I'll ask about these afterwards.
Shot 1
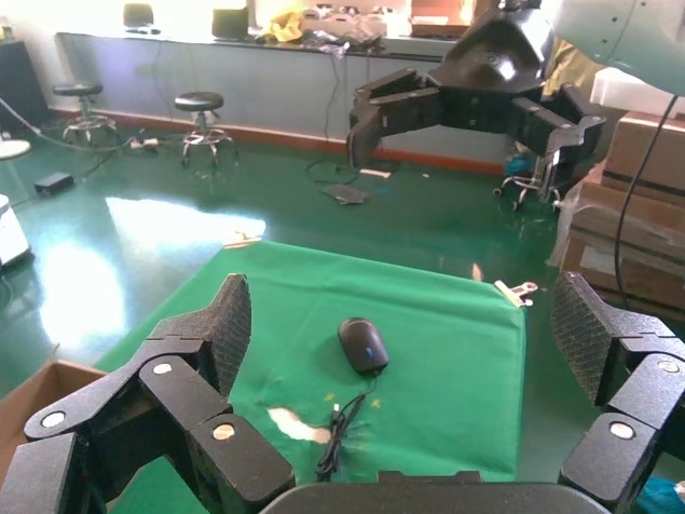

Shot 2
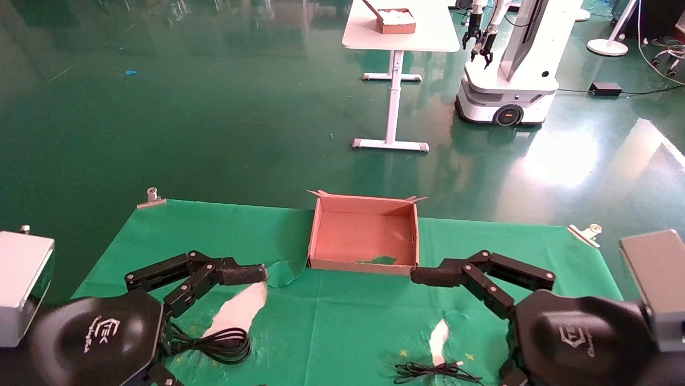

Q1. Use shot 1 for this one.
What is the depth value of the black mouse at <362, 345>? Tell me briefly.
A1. About 0.68 m.

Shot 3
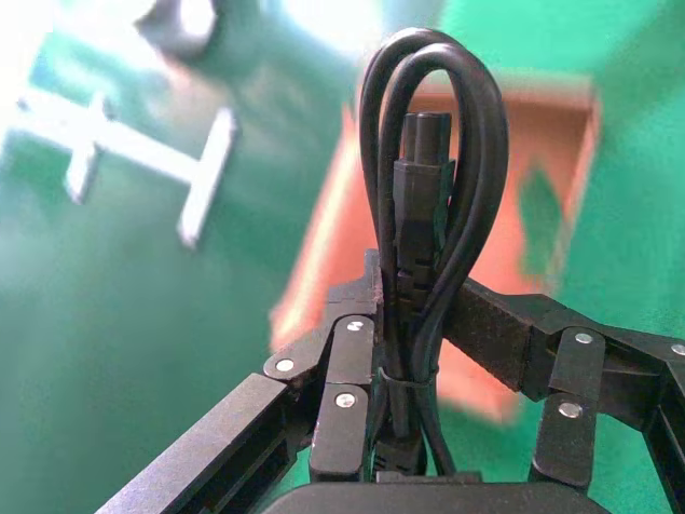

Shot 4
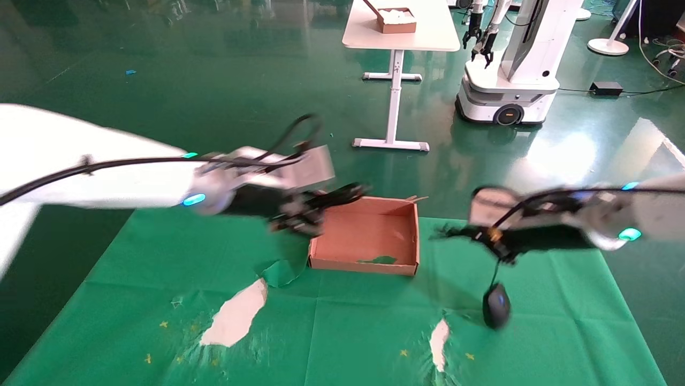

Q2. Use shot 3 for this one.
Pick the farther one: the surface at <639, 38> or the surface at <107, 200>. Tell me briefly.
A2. The surface at <107, 200>, it's more distant.

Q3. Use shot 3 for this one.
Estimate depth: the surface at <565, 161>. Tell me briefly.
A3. It's about 0.35 m away.

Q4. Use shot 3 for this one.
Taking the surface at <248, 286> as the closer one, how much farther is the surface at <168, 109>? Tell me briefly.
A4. About 0.13 m.

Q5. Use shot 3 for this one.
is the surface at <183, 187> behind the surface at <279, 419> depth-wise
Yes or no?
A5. yes

